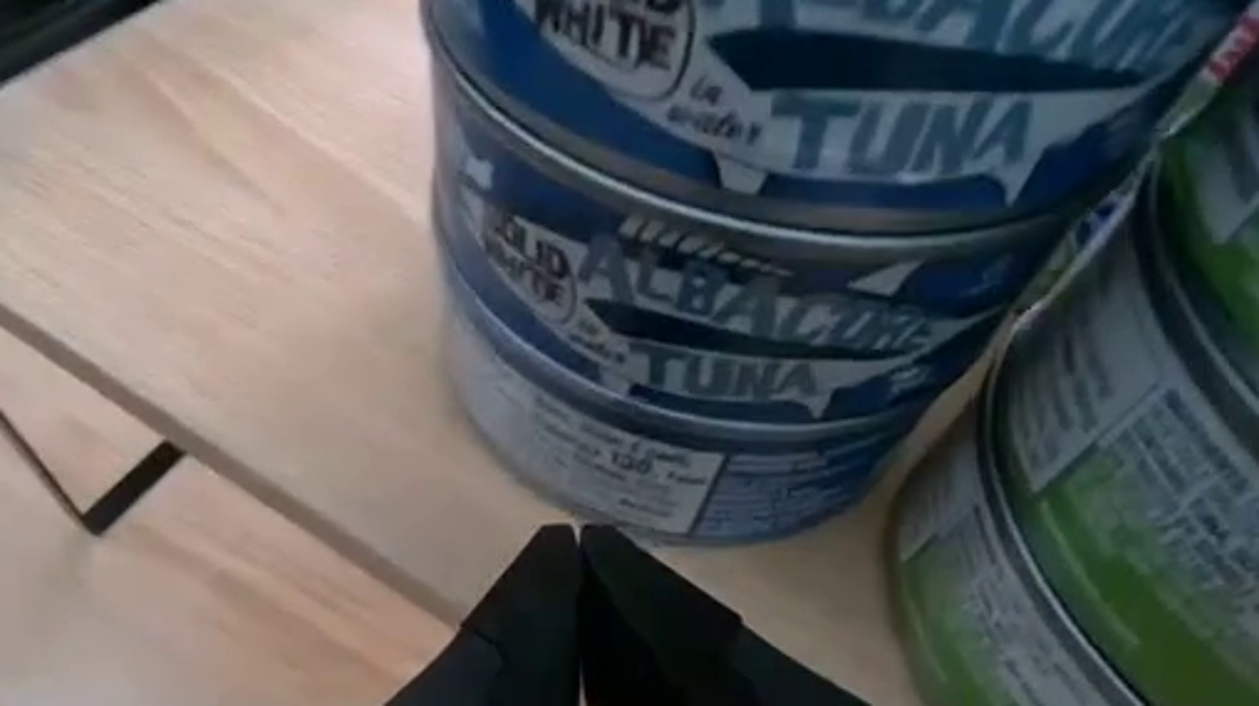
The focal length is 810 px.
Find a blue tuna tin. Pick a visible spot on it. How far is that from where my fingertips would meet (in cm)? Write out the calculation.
Where the fingertips would meet: at (590, 558), depth ≈ 10.9 cm
Blue tuna tin: at (824, 100), depth ≈ 6.8 cm
Forward = object depth − fingertip depth = 6.8 − 10.9 = -4.1 cm
Right of the fingertips ≈ 1.6 cm
Down from the fingertips ≈ -4.6 cm
Straight-line distance = √(forward² + right² + down²) = √((-4.1)² + 1.6² + (-4.6)²) = 6.4 cm
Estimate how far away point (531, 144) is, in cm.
8.4
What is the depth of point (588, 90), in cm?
7.6
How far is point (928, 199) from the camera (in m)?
0.074
